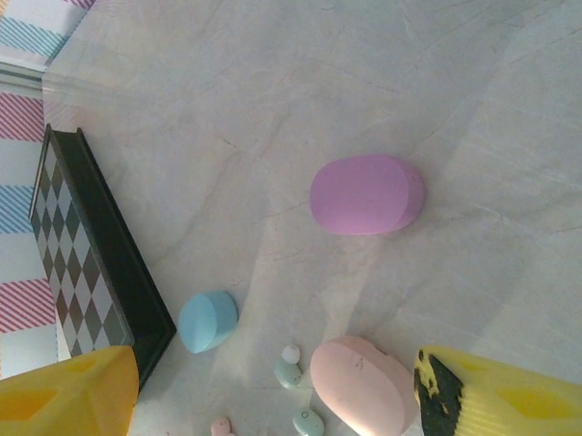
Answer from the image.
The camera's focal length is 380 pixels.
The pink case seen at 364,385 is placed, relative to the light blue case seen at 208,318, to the right in this shot.
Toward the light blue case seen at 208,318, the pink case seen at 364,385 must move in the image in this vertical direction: up.
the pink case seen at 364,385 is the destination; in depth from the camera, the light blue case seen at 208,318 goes closer
